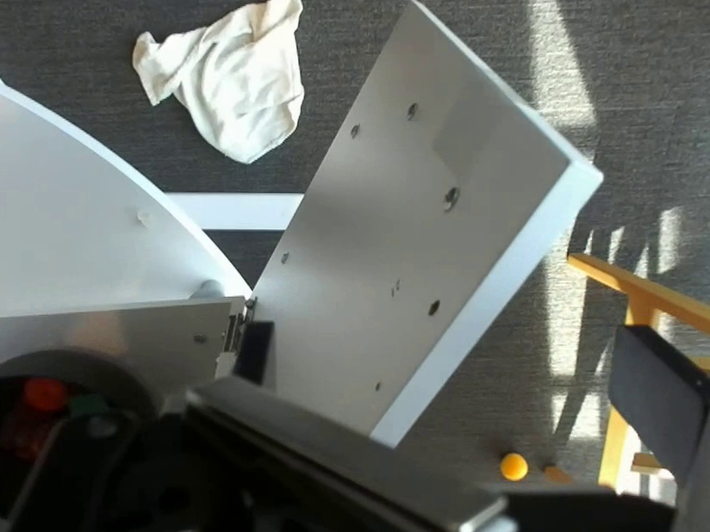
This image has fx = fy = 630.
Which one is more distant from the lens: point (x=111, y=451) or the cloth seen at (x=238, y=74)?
cloth seen at (x=238, y=74)
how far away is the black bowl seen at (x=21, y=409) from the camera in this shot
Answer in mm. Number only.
497
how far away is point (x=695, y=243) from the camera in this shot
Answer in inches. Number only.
65.5
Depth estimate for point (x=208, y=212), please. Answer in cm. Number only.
145.0
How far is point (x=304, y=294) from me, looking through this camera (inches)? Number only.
13.9
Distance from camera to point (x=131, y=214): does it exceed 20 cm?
yes
